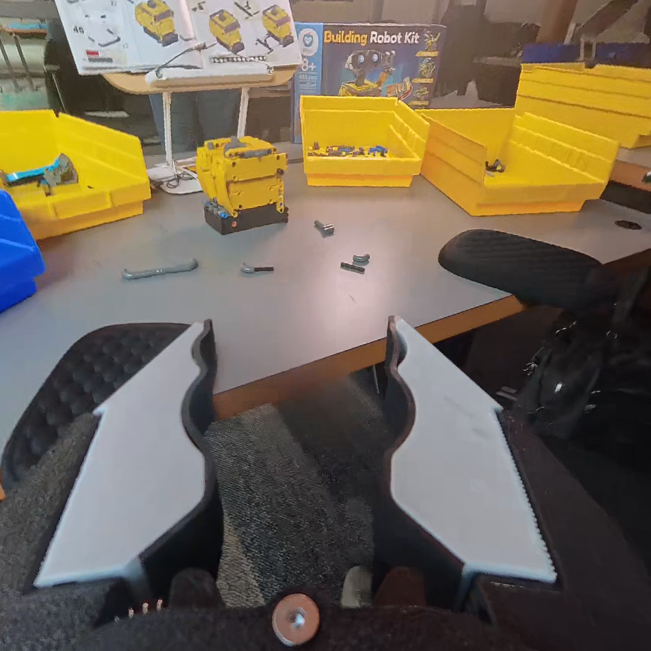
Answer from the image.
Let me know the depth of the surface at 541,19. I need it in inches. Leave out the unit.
68.0
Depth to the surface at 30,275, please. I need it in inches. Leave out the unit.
16.0
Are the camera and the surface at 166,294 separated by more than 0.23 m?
yes
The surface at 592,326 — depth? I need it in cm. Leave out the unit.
84.3
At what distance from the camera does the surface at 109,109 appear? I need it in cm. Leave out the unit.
241.2
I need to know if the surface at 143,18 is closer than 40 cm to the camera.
no
